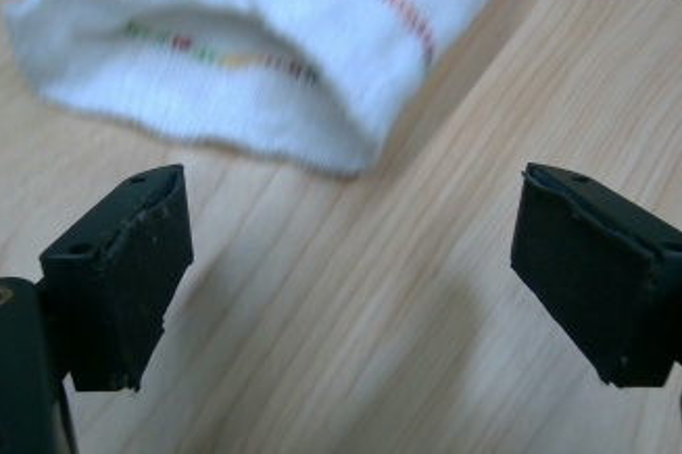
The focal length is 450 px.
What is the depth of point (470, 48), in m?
0.148
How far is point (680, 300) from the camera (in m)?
0.066
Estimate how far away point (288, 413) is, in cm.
9.8
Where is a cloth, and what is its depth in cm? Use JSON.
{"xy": [259, 53], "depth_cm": 13.8}
